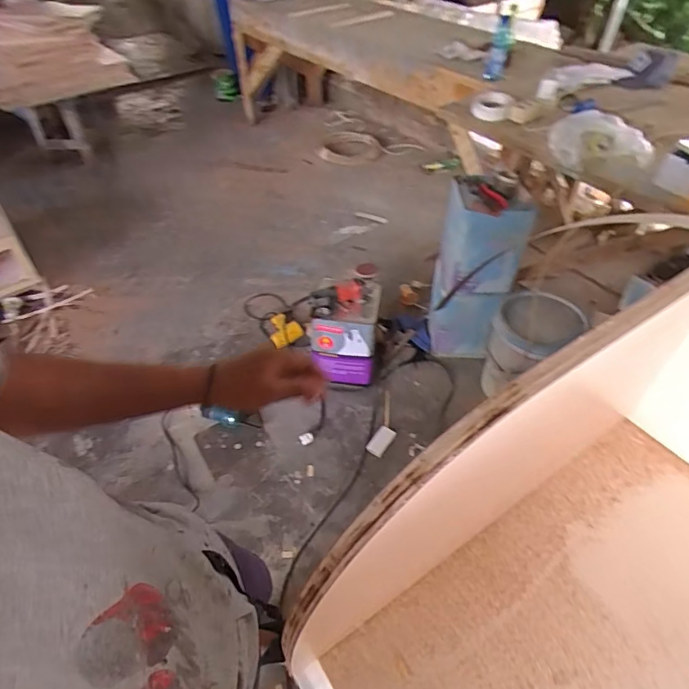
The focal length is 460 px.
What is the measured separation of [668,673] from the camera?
1.419 ft

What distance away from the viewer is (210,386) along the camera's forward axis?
1.563ft

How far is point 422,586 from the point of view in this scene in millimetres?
488

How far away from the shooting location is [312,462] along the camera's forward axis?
5.291 feet

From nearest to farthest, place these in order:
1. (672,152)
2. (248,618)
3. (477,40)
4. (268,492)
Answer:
(248,618) < (672,152) < (268,492) < (477,40)

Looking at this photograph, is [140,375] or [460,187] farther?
[460,187]

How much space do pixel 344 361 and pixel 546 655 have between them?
52.87 inches

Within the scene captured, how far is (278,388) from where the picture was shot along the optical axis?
0.502 metres

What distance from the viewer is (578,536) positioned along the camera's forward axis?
524 mm

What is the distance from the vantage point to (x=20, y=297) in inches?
86.82

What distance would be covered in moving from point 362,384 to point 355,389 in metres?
0.034

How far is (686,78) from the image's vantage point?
1778mm

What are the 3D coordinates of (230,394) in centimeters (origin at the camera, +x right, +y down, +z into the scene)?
(-11.9, 5.2, 48.0)

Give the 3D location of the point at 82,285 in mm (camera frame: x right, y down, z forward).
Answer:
(-1297, -289, 2293)

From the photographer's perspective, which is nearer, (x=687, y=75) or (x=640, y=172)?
(x=640, y=172)

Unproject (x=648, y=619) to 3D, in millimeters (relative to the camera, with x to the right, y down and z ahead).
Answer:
(307, 279, 464)

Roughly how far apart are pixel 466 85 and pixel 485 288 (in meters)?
1.112

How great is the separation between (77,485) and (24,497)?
1.68 inches

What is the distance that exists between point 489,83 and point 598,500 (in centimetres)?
199.6

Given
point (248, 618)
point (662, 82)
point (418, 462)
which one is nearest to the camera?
point (418, 462)

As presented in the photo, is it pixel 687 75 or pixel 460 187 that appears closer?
pixel 460 187

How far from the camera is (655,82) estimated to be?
69.37 inches

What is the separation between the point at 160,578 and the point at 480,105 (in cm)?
175.1
